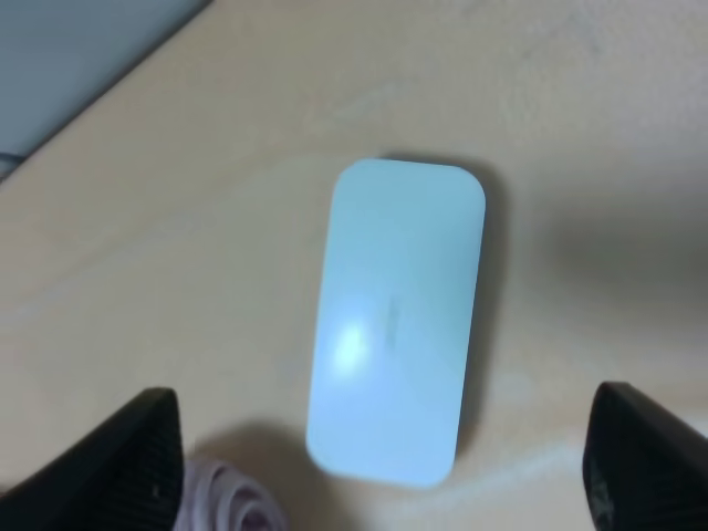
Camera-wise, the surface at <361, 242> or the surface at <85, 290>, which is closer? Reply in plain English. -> The surface at <361, 242> is closest.
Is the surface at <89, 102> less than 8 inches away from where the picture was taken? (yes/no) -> no
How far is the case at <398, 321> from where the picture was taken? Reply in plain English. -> Its depth is about 10.2 inches.
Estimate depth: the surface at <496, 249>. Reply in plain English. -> Maybe 10.6 inches.
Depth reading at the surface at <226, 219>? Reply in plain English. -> About 11.6 inches from the camera.
